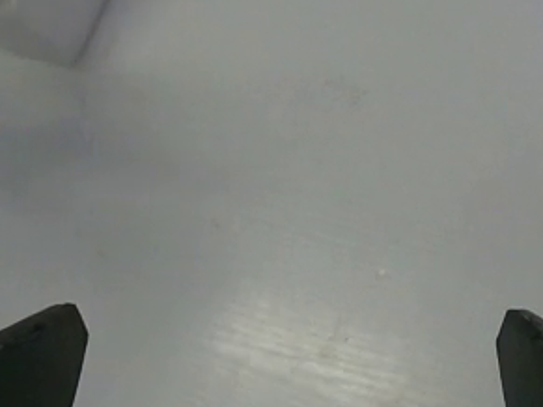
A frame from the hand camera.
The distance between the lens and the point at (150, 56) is 19.9 in.
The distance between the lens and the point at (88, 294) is 18.0 in.
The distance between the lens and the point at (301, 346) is 16.0 in.
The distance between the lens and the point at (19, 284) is 18.7 in.
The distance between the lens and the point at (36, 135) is 20.2 in.
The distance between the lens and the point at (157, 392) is 16.6 in.
